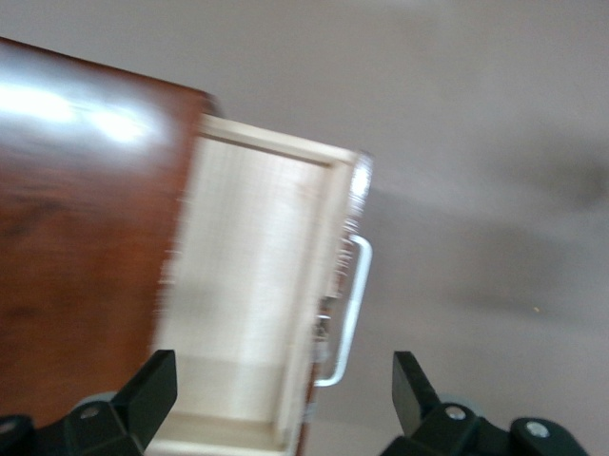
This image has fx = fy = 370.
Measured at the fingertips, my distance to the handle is 386 millimeters.
